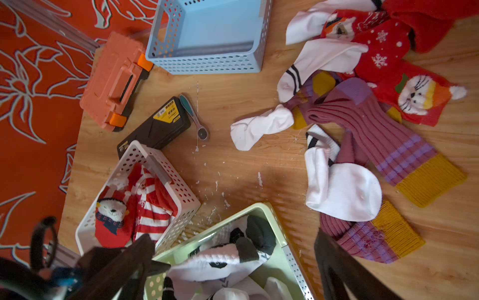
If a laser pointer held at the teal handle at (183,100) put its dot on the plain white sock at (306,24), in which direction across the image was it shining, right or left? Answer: Right.
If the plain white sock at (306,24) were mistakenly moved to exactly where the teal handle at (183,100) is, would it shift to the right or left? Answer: Left.
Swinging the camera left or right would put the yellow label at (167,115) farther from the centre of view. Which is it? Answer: Right.
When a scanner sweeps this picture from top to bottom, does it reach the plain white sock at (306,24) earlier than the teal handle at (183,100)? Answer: Yes.
